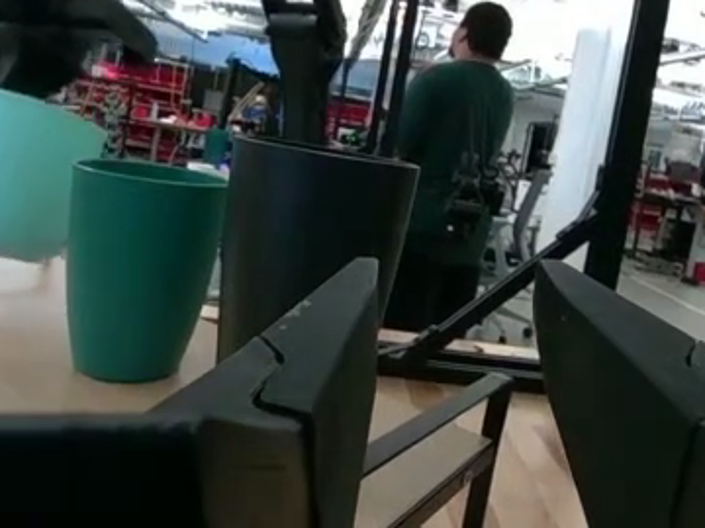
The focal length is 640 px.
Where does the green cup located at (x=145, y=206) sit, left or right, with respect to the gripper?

For the green cup located at (x=145, y=206), it's left.

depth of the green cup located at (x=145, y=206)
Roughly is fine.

The green cup located at (x=145, y=206) sits about 29 cm away.

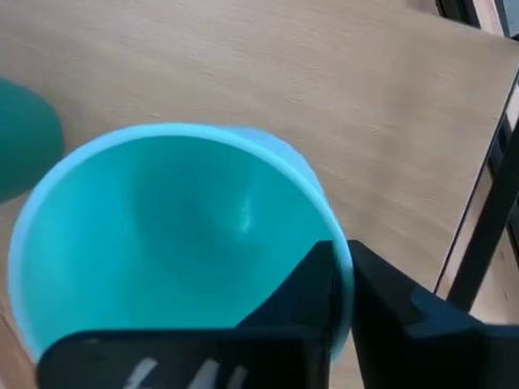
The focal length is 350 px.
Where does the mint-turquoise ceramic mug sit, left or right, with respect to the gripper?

For the mint-turquoise ceramic mug, it's left.

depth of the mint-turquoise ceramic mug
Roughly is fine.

The mint-turquoise ceramic mug sits about 14 cm away.

